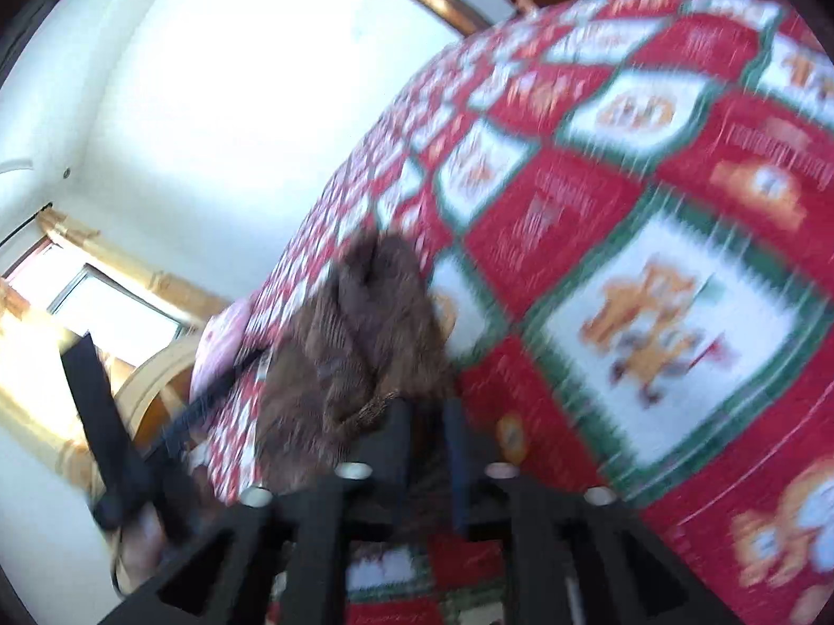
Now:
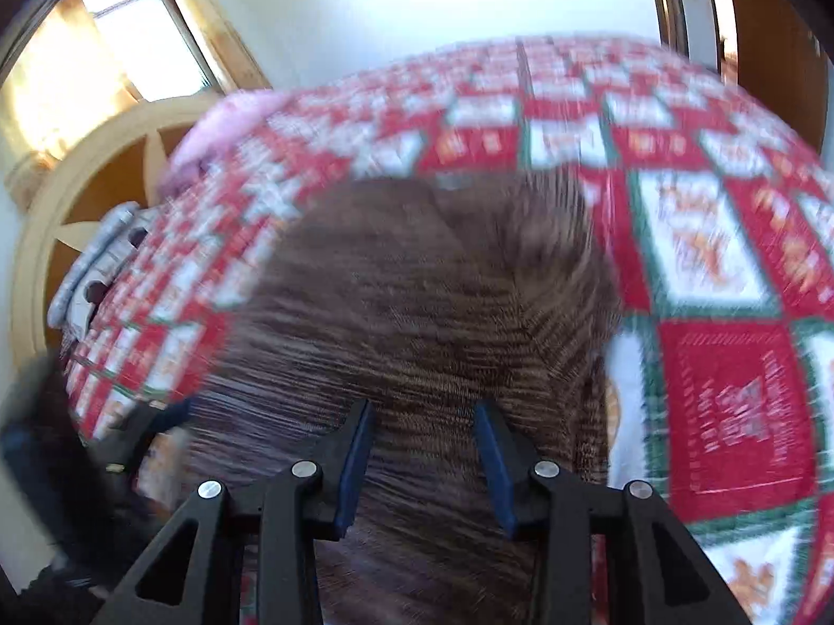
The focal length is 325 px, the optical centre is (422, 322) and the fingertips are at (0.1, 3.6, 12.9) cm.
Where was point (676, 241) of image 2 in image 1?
[461, 188]
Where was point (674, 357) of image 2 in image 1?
[477, 244]
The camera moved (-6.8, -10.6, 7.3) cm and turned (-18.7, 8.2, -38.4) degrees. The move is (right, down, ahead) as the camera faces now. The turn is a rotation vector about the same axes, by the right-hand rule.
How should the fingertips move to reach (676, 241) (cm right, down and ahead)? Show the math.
Match in image 1: (461, 188)
Lens distortion: too large to triangulate
Depth ≈ 15.5 cm
Right of the camera ≈ 16.1 cm
Down from the camera ≈ -5.1 cm
From the fingertips = (right, down, depth) - fingertips = (16.1, -5.1, 15.5) - (0.1, 3.6, 12.9) = (16.0, -8.7, 2.6) cm
Between the fingers? no
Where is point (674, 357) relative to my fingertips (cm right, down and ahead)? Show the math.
Match in image 1: (477, 244)
Lens distortion: noticeable, but triangulation still works here
Without the rotation = (477, 244) rotated by (18.7, -8.2, 38.4) degrees = (513, 174)
Parallax in y = 174 - 357 = -183 px
Pixels from centre = 174 - 322 = -148 px
Depth = (focal length · move down - pixels from centre · move ahead) / parallax = (325 · (-10.6) - (-148) · 7.3) / (-183) = (-3445 - (-1080.4)) / (-183) = -2364.6 / (-183) = 12.9 cm
Right of the camera ≈ 12.9 cm
Down from the camera ≈ 1.8 cm
From the fingertips = (right, down, depth) - fingertips = (12.9, 1.8, 12.9) - (0.1, 3.6, 12.9) = (12.8, -1.8, 0.0) cm
Between the fingers? no
